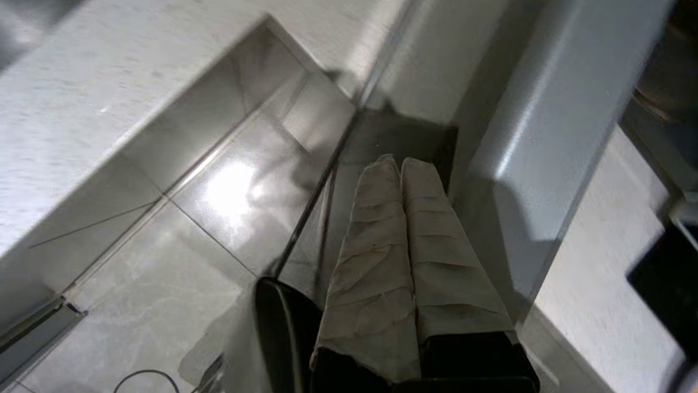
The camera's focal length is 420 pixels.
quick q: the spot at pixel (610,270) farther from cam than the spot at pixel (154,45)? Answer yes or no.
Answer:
yes
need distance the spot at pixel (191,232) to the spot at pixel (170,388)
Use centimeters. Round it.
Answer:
44 centimetres
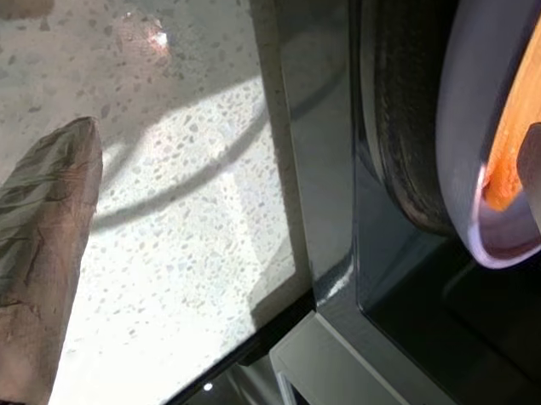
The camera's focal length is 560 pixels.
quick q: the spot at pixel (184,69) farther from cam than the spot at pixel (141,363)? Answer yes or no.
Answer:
no
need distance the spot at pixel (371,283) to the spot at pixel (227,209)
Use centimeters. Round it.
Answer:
7 centimetres
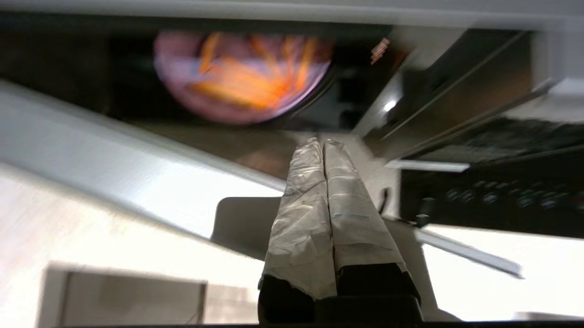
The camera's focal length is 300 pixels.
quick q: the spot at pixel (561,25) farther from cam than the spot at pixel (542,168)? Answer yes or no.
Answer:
no
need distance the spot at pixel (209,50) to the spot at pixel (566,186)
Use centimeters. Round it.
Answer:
48 centimetres
